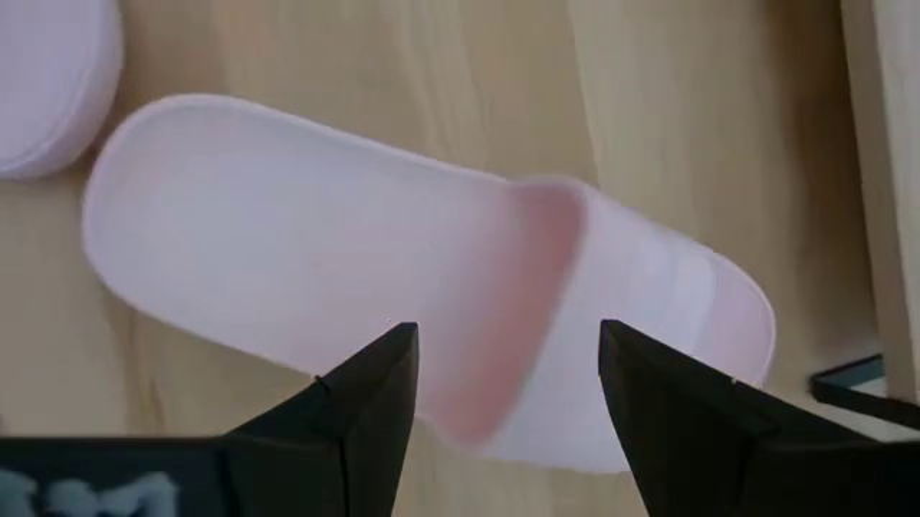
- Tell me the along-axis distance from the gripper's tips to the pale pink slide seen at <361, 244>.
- roughly 6.3 cm
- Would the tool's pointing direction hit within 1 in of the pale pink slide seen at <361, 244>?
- no
